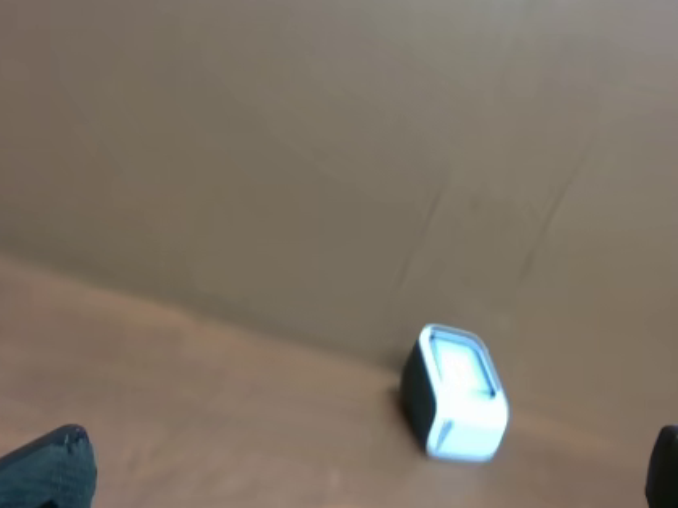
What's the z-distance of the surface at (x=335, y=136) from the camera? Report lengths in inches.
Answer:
23.1 in
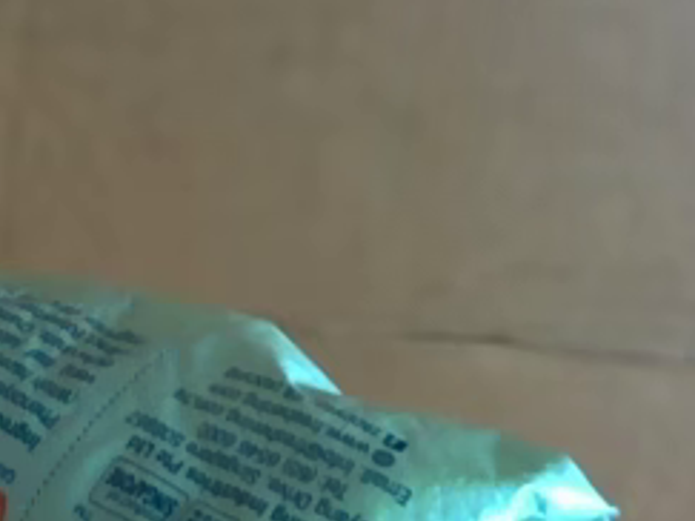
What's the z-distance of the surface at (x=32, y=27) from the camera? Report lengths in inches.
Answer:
8.4 in
